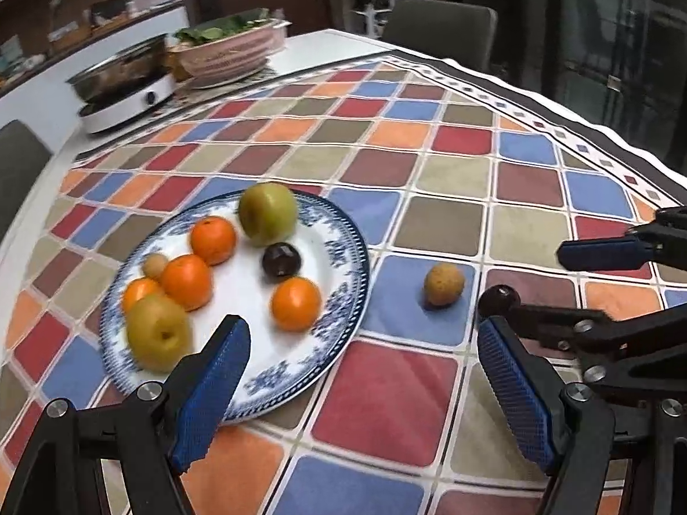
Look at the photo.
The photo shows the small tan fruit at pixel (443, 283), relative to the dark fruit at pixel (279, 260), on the right.
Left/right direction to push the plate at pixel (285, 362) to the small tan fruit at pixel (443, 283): right.
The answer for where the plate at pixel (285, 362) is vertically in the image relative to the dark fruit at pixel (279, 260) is down.
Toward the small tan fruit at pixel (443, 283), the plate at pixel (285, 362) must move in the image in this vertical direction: up.
